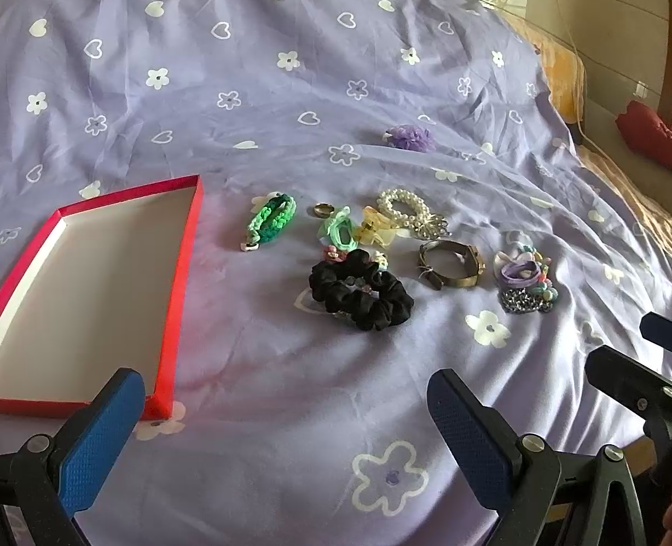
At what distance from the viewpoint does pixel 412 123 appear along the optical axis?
581 millimetres

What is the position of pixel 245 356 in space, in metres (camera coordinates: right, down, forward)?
(-0.059, 0.056, 0.214)

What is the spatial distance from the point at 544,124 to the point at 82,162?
97.8 cm

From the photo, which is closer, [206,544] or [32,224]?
[206,544]

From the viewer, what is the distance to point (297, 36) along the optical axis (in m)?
0.518

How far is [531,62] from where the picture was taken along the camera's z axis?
644 millimetres

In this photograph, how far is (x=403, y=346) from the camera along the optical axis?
8.74 inches

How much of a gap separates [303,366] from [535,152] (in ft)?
2.412

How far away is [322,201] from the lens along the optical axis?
36.9cm

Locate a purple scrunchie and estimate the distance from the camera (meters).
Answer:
(406, 137), 0.479 meters

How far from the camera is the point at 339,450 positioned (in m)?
0.158

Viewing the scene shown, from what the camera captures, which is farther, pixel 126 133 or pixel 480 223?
pixel 126 133

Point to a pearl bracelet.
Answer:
(403, 205)

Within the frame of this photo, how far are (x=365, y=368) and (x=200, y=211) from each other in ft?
0.837

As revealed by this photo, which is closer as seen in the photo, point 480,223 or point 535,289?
point 535,289

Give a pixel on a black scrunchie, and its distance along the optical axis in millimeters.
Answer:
[359,295], 230 millimeters

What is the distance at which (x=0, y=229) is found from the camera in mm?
293

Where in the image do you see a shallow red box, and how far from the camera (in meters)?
(171, 298), 0.213 meters

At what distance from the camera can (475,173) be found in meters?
0.462

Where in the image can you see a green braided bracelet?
[272,219]

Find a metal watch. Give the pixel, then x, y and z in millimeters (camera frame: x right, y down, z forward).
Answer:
(452, 262), at (112, -10, 310)

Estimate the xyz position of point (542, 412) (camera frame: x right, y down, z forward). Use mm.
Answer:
(139, 89, 178)

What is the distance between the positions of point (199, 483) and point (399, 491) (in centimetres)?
10.0
